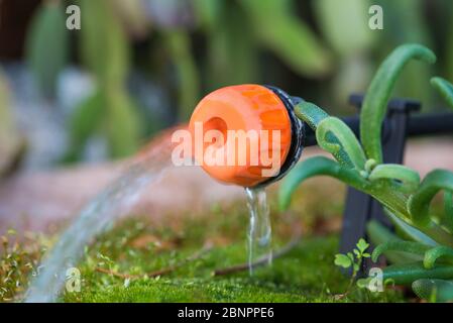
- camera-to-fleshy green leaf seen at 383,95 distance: 9 inches.
